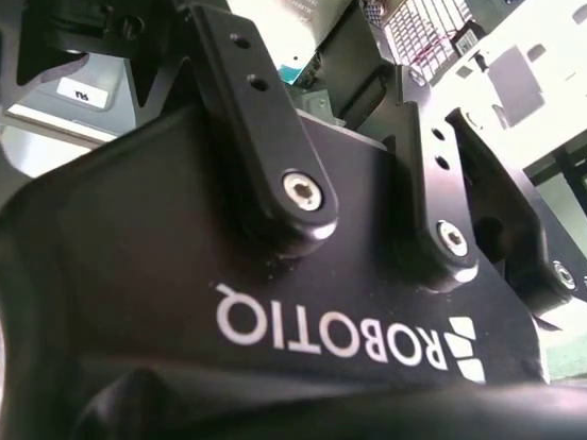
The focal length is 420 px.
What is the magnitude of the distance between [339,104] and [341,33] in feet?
0.09

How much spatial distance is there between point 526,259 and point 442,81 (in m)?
0.17

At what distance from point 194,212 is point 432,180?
56mm

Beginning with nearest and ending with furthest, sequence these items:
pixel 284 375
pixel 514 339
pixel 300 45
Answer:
pixel 284 375 < pixel 514 339 < pixel 300 45

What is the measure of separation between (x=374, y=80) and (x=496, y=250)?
2.75 inches

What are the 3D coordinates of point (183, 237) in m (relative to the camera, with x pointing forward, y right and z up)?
(0.067, -0.018, -0.003)

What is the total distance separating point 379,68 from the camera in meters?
0.14

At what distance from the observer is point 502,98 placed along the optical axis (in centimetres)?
34.4

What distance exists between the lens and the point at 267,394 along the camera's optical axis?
0.197ft

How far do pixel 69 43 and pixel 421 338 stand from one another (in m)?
0.12

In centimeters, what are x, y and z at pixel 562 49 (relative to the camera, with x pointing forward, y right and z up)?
(38.8, 24.9, 15.8)

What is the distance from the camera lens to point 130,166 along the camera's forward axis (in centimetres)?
7.0

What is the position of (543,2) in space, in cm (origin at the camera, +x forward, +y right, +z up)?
(21.9, 13.1, 11.4)

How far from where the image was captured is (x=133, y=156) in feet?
0.23

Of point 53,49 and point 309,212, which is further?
point 53,49

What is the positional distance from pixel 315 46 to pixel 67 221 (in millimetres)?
132

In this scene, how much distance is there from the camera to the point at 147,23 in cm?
11.3

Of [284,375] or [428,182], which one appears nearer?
[284,375]

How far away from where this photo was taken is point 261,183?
2.78 inches

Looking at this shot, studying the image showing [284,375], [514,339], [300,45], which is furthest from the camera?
[300,45]

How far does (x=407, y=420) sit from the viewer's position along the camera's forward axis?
57mm

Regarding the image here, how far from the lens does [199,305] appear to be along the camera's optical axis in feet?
0.20

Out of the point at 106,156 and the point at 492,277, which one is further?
the point at 492,277
